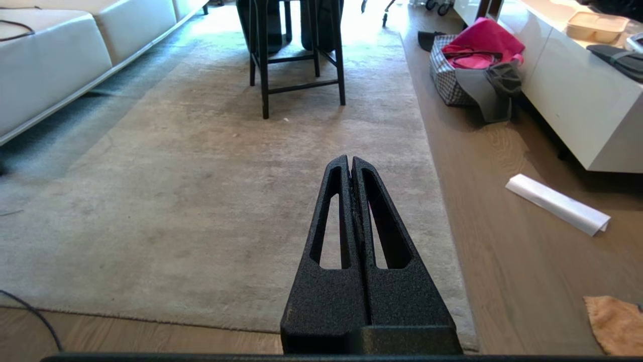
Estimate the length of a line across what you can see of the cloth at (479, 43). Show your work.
Real span: about 37.7 cm
Opposite edges: (449, 43), (521, 43)
Apparent span = 521 - 449 = 72 px
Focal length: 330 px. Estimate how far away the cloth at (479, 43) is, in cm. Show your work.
Depth = focal length * real span / apparent span = 330 * 37.7 / 72 = 172.8 cm
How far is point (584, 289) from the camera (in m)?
0.878
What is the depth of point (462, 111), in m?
1.602
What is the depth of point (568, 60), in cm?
120.7
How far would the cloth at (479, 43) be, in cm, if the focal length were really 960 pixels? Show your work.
Depth = focal length * real span / apparent span = 960 * 37.7 / 72 = 502.7 cm
